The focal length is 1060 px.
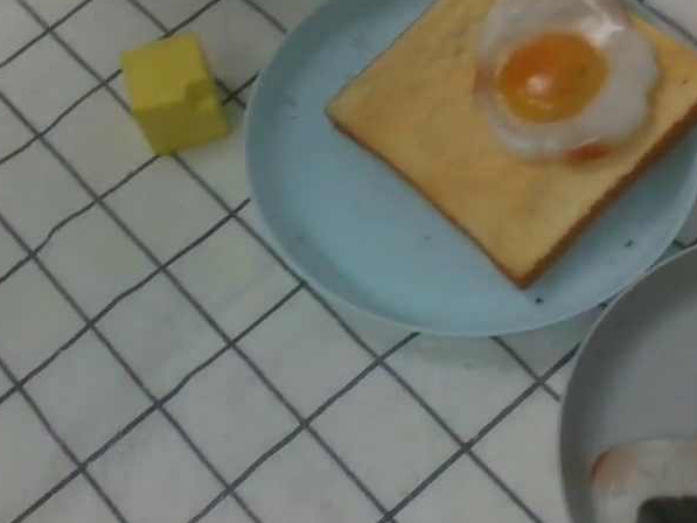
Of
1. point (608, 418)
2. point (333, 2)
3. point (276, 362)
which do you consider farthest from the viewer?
point (333, 2)

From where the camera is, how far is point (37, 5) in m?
0.53

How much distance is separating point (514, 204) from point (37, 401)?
210 millimetres

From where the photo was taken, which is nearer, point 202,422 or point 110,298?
point 202,422

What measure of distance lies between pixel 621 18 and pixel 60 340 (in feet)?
0.86

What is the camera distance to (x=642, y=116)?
0.42 metres

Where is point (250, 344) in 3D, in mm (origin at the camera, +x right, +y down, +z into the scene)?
(-40, 34, 431)

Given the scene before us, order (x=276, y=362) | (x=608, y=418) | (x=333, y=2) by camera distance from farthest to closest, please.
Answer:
(x=333, y=2) → (x=276, y=362) → (x=608, y=418)

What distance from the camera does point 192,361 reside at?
0.43m

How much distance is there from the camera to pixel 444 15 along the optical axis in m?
0.46

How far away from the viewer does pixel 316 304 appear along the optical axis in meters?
0.44

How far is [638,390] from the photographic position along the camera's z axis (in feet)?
1.32

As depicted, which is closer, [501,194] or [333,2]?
[501,194]

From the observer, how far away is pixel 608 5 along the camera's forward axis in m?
0.43

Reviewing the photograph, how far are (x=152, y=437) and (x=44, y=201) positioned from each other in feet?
0.42

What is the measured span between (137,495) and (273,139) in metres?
0.17

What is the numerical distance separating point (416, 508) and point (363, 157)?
0.16m

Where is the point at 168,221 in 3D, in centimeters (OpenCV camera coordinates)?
(-7.9, -1.8, 46.2)

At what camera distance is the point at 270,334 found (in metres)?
0.43

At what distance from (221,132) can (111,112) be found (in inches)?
2.28

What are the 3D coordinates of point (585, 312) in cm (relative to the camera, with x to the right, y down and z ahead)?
(8.9, 1.9, 40.4)

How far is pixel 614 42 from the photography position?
1.406ft
